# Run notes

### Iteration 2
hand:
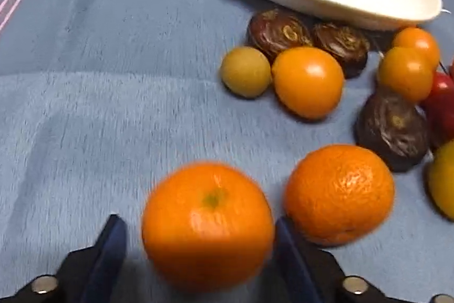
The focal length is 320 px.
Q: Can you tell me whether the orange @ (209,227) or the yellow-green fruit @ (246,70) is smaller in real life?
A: The yellow-green fruit.

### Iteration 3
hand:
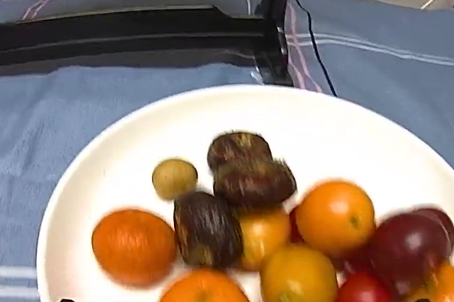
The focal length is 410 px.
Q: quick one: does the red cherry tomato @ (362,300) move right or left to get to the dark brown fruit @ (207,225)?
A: Left.
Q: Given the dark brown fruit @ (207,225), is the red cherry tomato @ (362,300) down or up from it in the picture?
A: Down.
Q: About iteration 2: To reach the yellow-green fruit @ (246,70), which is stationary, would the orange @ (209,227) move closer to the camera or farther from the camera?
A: Farther.
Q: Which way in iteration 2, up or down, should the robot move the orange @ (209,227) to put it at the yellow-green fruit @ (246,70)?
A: Up.
